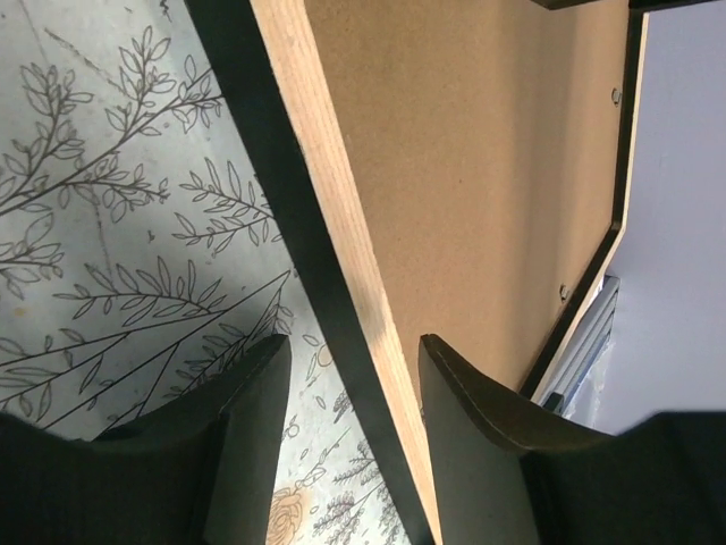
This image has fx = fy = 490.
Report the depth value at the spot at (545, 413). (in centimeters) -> 8.4 cm
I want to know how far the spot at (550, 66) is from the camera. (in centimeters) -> 24.5 cm
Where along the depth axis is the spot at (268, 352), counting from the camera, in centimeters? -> 12.2 cm
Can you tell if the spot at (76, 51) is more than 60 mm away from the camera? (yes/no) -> Yes
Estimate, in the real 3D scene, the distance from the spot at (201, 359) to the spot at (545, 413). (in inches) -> 3.4 in
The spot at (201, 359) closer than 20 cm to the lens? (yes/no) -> Yes
